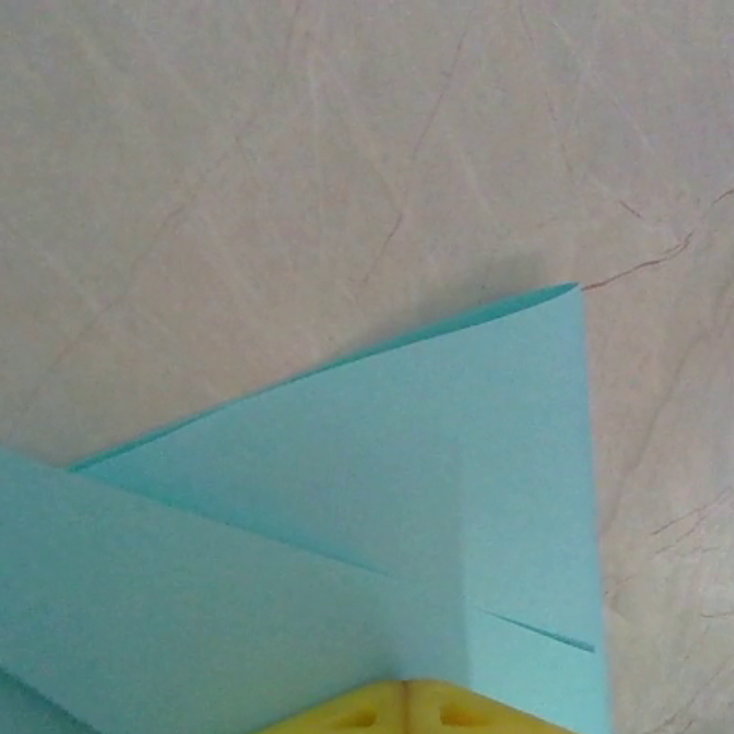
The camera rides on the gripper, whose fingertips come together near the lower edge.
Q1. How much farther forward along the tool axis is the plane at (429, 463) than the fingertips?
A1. 13 mm

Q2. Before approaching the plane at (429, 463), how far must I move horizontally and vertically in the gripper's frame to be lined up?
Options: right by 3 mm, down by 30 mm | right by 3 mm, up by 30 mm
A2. right by 3 mm, up by 30 mm

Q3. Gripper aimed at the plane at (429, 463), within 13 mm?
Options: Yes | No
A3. No

